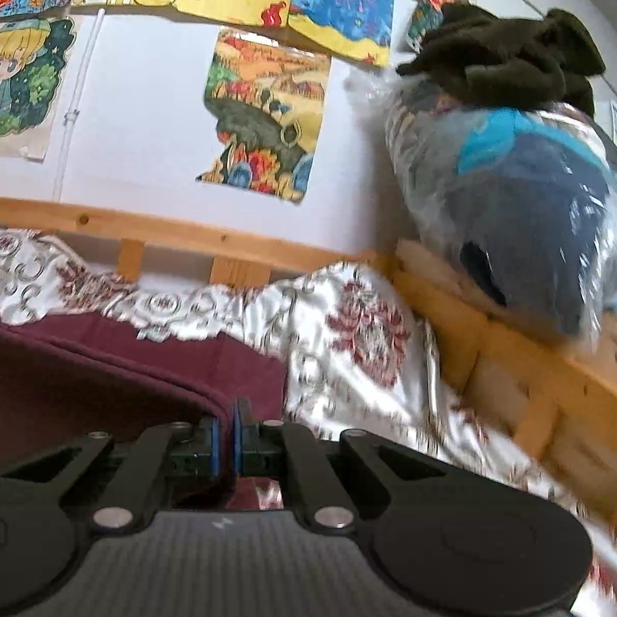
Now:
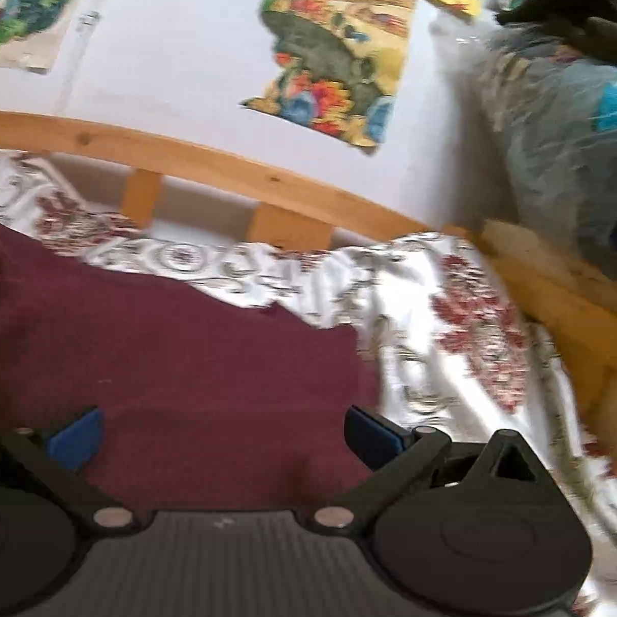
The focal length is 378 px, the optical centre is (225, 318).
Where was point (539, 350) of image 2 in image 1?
[425, 342]
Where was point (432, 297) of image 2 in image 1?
[328, 316]
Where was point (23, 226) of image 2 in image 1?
[49, 292]
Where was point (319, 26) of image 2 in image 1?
[250, 105]
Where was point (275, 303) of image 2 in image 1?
[222, 333]
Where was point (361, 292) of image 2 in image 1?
[283, 316]
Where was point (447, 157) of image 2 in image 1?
[362, 194]
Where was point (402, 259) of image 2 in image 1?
[311, 290]
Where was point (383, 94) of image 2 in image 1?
[305, 152]
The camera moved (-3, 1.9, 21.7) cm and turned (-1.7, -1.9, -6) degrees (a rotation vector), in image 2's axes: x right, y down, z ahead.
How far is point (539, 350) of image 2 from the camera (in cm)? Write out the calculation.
In image 1: (425, 342)
Lens distortion: too large to triangulate
Estimated depth ≈ 32.6 cm
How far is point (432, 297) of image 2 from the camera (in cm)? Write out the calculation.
In image 1: (328, 316)
Lens distortion: too large to triangulate
Estimated depth ≈ 33.5 cm
